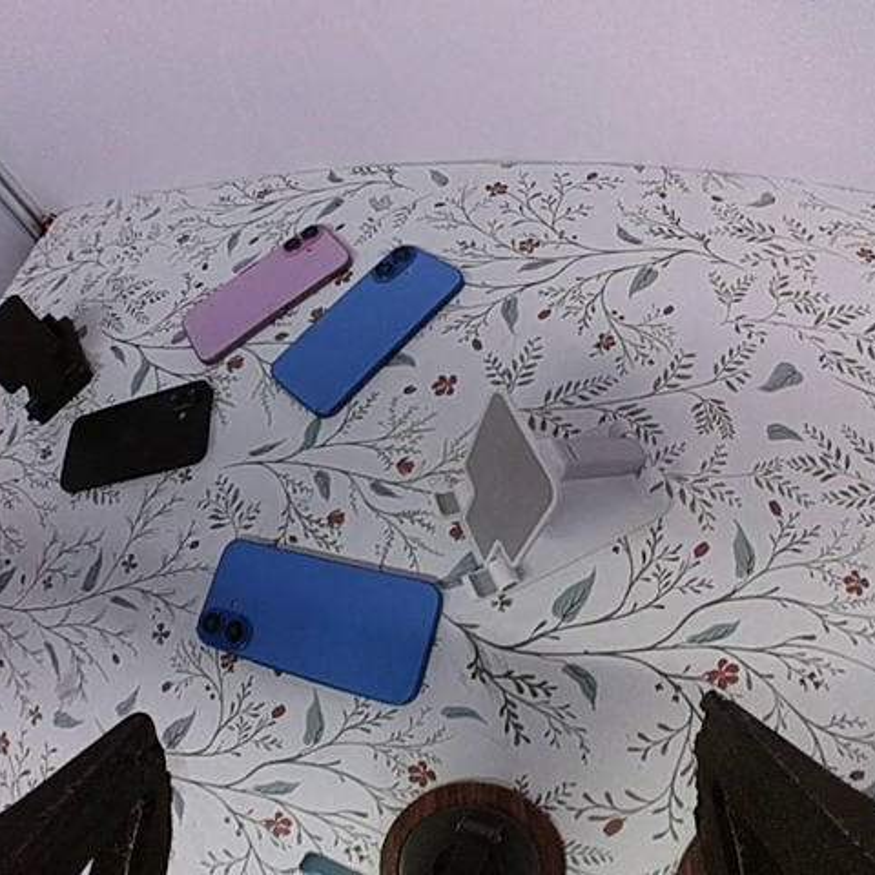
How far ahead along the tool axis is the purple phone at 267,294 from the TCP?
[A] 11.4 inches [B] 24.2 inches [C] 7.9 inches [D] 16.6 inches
[D]
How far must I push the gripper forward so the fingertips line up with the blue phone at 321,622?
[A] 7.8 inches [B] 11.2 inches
[A]
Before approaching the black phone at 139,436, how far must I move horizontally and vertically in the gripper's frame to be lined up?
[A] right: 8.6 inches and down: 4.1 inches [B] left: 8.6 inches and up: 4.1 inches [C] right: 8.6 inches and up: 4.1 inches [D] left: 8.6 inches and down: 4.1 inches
[D]
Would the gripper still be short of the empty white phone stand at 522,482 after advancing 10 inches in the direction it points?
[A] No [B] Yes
[A]
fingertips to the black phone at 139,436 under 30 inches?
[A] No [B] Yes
[B]
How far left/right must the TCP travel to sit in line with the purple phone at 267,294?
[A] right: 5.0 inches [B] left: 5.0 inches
[B]
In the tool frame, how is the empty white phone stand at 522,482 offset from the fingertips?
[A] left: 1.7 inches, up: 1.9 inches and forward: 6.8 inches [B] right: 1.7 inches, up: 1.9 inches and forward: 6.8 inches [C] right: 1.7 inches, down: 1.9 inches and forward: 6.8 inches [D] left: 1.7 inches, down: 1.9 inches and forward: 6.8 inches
[C]
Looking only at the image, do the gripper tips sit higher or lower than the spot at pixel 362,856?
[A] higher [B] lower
[A]
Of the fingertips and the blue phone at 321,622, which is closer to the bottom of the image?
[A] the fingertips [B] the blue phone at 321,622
[A]
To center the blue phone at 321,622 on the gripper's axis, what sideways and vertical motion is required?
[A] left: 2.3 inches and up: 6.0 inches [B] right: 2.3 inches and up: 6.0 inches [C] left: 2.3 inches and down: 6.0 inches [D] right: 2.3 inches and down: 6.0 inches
[C]
